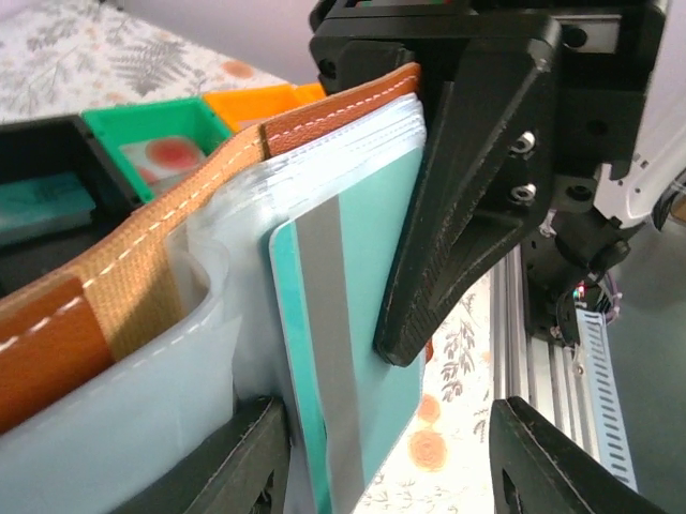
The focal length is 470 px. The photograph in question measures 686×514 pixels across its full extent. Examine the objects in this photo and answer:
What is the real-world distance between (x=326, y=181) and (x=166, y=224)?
2.8cm

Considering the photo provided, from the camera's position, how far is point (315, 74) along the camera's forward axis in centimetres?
79.8

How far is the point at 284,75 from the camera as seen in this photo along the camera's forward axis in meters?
0.81

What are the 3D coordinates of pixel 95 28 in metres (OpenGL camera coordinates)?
(-0.348, 0.324, -0.683)

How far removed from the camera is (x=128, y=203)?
40.6 cm

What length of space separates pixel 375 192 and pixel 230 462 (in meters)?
0.06

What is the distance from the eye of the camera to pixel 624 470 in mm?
448

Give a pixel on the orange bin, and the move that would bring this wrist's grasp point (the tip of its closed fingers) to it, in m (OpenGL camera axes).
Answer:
[249,103], offset (-0.121, 0.218, -0.469)

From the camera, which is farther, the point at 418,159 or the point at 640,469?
the point at 640,469

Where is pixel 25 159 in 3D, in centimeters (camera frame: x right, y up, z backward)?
(-28.7, 8.9, -44.4)

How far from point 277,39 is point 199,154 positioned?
35.5 centimetres

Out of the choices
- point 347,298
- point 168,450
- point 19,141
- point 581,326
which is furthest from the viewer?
point 581,326

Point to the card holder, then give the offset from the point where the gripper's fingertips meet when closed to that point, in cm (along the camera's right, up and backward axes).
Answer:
(142,289), offset (-3.9, 3.0, 2.7)

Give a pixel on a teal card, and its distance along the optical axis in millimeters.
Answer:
[356,321], 101 millimeters

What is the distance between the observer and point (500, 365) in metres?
0.50

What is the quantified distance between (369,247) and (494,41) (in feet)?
0.20

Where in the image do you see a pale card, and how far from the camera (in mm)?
(168, 155), 505 mm

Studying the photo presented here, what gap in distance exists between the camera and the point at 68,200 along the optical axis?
45.8 centimetres

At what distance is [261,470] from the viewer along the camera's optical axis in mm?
80

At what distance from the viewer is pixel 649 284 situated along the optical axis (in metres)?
0.67

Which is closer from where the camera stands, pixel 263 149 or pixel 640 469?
pixel 263 149

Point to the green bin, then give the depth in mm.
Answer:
(131, 112), 480 mm
